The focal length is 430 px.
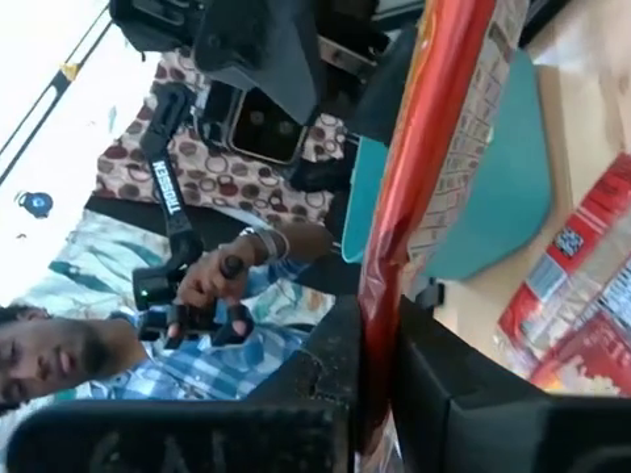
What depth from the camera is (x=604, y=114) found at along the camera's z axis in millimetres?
321

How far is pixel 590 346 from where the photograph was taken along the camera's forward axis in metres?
0.248

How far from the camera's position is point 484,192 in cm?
31.3

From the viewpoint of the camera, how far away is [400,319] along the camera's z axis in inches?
3.44

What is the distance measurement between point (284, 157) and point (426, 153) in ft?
0.611

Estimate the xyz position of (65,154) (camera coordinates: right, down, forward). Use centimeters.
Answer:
(-157.6, -51.8, 269.0)

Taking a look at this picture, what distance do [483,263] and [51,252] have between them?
8.483 ft

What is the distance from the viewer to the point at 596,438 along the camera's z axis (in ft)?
0.114

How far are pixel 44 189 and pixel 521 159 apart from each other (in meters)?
2.885

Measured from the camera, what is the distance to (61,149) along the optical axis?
105.96 inches

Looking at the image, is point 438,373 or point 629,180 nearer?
point 438,373

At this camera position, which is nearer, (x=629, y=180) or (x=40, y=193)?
(x=629, y=180)

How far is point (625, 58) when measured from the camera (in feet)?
1.048

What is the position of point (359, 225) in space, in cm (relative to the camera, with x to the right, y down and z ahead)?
(4.7, -1.2, 45.6)

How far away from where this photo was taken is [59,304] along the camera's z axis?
203.8cm

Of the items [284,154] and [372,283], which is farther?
[284,154]

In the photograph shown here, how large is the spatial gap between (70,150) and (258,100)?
294.3cm
